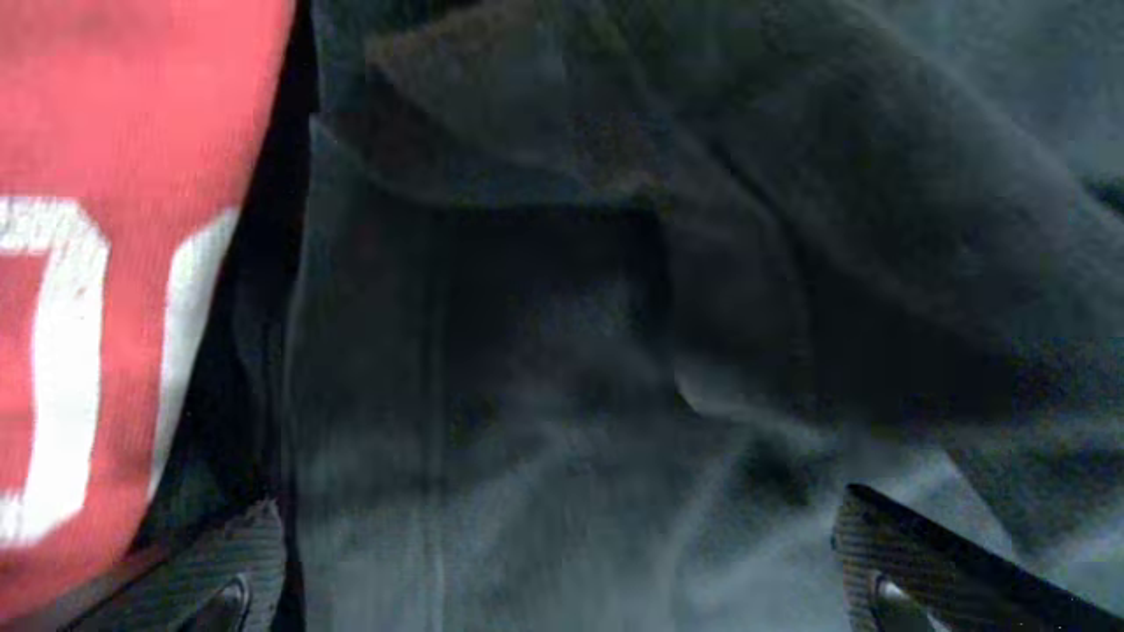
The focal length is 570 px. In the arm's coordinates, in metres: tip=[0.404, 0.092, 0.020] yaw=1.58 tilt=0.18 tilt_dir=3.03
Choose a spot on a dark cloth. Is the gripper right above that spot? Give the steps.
Dark cloth: at (580, 351)
Where the gripper would land: (557, 518)
Error right in the picture ~ 0.003 m
Error up in the picture ~ 0.028 m
Picture right, in the arm's axes = (cos(yaw), sin(yaw)) = (cos(1.58), sin(1.58)) = (-0.009, 1.000)
Picture up, in the arm's axes = (-sin(yaw), cos(yaw)) = (-1.000, -0.009)
Move = error right * picture right + error up * picture up = 0.003 * (-0.009, 1.000) + 0.028 * (-1.000, -0.009) = (-0.028, 0.003) m
Goal = tip + move = (0.404, 0.092) + (-0.028, 0.003) = (0.376, 0.095) m
Length of the move = sqrt((-0.028)**2 + 0.003**2) = 0.028 m
Lined up (within 0.02 m)? 0.028 >= 0.02, so no
